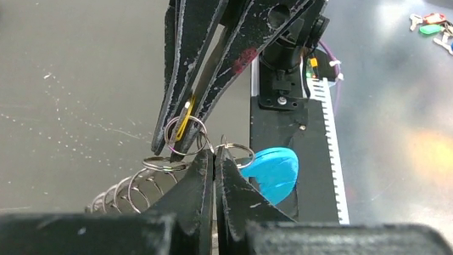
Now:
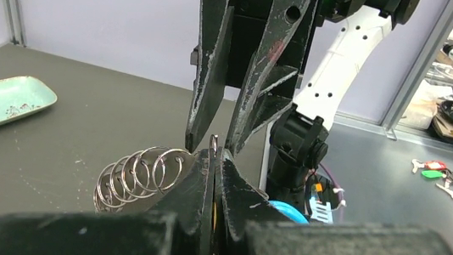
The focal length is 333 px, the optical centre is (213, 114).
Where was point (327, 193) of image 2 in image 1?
[323, 67]
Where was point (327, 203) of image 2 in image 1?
[324, 79]
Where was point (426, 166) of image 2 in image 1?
[424, 20]
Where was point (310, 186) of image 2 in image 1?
[306, 63]
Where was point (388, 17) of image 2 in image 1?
out of view
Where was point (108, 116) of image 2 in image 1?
[66, 13]
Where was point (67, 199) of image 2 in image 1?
[47, 122]
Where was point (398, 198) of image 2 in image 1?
[395, 62]
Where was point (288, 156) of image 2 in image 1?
[286, 41]
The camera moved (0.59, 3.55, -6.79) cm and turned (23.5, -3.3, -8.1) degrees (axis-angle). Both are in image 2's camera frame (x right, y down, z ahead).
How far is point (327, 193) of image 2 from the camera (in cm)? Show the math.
In image 1: (323, 67)
Lens distortion: small
With the camera's turn undone = (323, 67) rotated by (-23.5, 3.3, 8.1) degrees = (345, 225)
Shift in y = 225 - 193 = 32 px
Pixels from centre = 225 - 114 = 111 px
Depth = (focal length * move down - pixels from centre * move ahead) / shift = (333 * 3.55 - 111 * (-6.79)) / 32 = (1182.15 - (-753.69)) / 32 = 1935.84 / 32 = 60.5 cm
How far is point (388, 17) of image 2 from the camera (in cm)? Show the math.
In image 1: out of view, so can't triangulate
Estimated depth: about 48.6 cm
